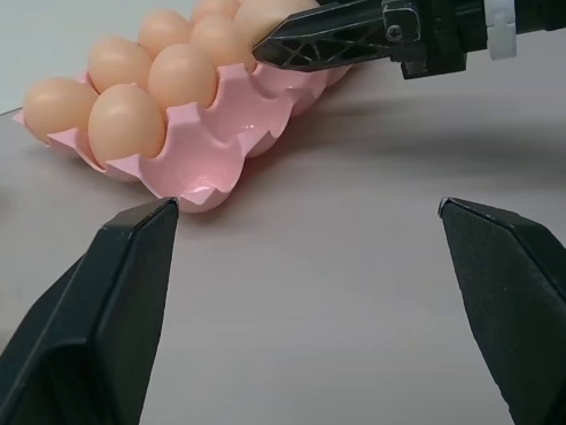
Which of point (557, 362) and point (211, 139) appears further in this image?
point (211, 139)

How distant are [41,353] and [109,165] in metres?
0.172

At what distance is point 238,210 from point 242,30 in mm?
124

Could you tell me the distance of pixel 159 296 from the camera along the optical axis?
86mm

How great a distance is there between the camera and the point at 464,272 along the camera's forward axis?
0.321 feet

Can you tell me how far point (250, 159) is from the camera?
0.859 ft

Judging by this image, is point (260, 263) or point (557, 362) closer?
point (557, 362)

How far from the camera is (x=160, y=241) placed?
8.8 cm

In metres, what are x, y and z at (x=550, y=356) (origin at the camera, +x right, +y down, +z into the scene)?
(0.039, 0.021, 0.069)

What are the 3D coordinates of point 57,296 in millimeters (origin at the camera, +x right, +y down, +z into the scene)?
(-34, 13, 67)

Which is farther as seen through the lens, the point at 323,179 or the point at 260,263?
the point at 323,179

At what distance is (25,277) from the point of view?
0.203 m

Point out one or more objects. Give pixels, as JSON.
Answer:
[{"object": "carton", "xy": [235, 132]}]

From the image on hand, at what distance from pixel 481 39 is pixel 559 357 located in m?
0.151

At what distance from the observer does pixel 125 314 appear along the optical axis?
68 mm

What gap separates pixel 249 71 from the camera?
265 mm

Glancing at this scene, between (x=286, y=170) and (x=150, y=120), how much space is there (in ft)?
0.257

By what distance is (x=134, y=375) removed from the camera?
0.072 meters
